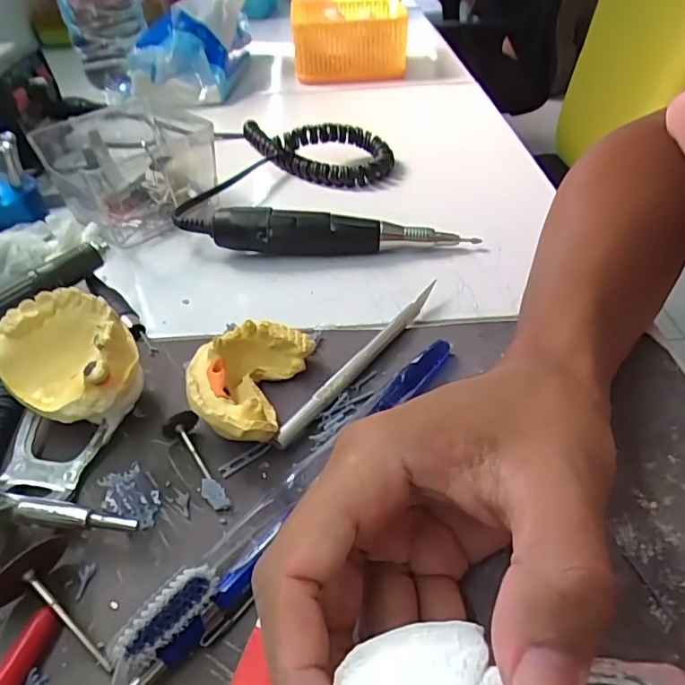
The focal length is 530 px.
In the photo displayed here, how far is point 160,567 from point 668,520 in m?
0.192

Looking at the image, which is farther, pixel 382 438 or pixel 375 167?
pixel 375 167

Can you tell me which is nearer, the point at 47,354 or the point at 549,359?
the point at 549,359

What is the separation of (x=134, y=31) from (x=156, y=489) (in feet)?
1.927

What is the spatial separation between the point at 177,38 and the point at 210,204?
10.90 inches

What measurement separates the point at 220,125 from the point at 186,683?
0.566 meters

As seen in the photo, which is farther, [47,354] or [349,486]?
[47,354]

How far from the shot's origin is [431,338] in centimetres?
28.1

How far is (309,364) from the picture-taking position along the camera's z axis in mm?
271

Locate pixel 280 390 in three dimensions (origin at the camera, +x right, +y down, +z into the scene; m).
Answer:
(-0.031, 0.024, 0.259)

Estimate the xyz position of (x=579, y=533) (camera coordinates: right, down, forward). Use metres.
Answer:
(0.052, 0.042, 0.116)

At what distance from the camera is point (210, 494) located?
21.5cm

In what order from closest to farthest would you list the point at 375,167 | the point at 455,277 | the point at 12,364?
the point at 12,364
the point at 455,277
the point at 375,167

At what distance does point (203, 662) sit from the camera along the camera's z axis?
17.3cm

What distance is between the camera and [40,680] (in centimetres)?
17.0

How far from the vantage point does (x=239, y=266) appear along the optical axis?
1.137 feet

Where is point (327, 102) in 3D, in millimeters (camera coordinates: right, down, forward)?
(-18, -296, 653)

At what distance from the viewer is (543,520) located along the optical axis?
0.402 ft

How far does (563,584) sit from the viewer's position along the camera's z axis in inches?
4.19

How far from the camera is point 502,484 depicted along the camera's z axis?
0.138 meters

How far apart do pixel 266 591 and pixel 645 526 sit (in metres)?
0.150

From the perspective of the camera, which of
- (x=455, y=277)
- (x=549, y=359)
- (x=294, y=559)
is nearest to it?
(x=294, y=559)
